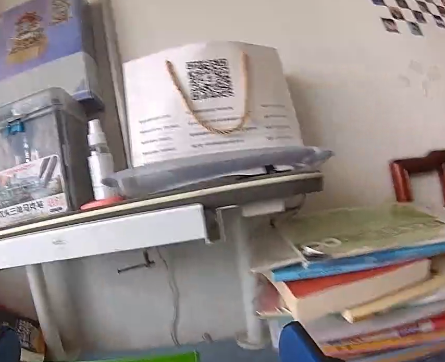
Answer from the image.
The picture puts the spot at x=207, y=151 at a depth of 42.4 cm.
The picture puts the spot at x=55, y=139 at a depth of 38.3 cm.
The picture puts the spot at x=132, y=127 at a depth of 43.3 cm.
